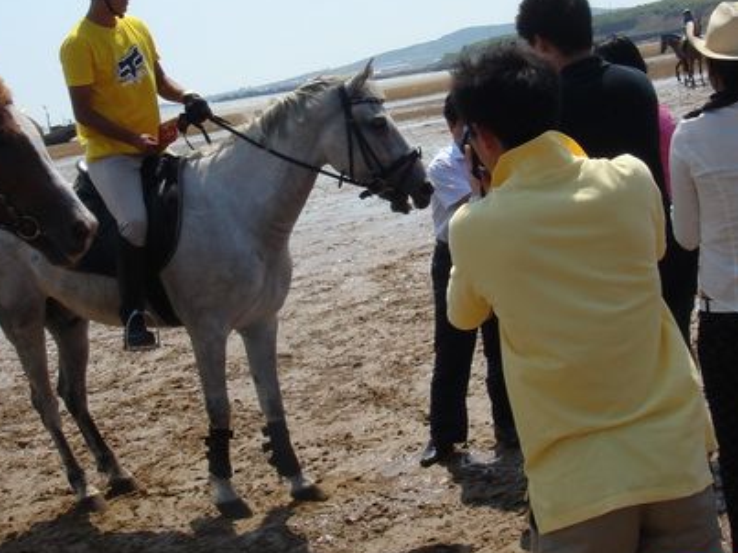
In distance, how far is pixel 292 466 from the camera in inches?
250

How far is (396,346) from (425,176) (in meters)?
2.79

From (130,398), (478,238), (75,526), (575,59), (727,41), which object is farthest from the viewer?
(130,398)

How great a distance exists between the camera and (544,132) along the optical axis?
2.61 meters

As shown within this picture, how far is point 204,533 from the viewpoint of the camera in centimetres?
612

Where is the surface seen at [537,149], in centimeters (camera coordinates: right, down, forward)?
(42, -32, 256)

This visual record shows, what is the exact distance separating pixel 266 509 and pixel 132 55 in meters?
2.92

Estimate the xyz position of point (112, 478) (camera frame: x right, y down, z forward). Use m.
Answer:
(-1.69, 1.33, 6.93)

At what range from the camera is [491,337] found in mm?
6242

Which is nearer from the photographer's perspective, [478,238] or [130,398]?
[478,238]

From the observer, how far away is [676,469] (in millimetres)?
2509

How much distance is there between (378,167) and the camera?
6266 millimetres

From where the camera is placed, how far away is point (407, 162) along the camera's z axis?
20.5 feet

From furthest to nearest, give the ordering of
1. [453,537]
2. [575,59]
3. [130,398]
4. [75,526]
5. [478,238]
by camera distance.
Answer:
[130,398]
[75,526]
[453,537]
[575,59]
[478,238]

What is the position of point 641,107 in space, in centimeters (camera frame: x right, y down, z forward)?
(121, -75, 453)

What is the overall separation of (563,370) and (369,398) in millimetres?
5294

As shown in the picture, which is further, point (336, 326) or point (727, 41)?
point (336, 326)

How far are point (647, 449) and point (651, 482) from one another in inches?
3.0

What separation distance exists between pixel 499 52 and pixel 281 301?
412cm

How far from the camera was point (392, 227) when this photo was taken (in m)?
14.4

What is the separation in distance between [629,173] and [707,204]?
1.17 m

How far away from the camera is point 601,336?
2.50m
